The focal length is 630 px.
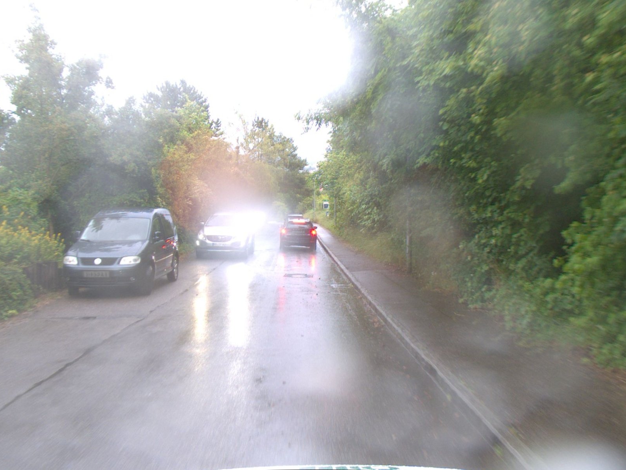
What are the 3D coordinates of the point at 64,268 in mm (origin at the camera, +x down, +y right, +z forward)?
(707, -5586, 14248)

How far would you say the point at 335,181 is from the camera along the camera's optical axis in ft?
111

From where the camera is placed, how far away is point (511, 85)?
7.89 meters

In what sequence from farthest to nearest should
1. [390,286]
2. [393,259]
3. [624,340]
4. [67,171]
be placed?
[393,259]
[67,171]
[390,286]
[624,340]

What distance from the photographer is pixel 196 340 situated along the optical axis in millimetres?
8104

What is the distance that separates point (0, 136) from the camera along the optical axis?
1776cm

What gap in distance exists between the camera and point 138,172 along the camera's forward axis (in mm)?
16707

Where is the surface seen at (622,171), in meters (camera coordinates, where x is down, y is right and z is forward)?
(-0.59, 3.03, 6.15)

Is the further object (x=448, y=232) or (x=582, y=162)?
(x=448, y=232)

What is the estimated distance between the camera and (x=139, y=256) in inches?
514

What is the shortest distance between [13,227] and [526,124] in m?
10.4

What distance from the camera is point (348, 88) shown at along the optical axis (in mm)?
10700

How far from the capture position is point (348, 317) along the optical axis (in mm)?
10291

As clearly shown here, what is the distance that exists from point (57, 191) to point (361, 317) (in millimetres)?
10126

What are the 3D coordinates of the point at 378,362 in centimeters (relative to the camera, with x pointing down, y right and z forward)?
(135, 72, 703)

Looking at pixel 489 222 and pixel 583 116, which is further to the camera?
pixel 489 222

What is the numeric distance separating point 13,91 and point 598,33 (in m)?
17.9

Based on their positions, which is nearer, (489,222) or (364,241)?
(489,222)

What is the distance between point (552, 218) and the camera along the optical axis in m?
9.04

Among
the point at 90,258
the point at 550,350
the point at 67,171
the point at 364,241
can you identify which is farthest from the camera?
the point at 364,241

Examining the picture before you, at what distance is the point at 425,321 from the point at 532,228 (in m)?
2.03

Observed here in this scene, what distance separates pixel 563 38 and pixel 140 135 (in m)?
14.5

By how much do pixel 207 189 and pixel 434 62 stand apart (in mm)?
18558
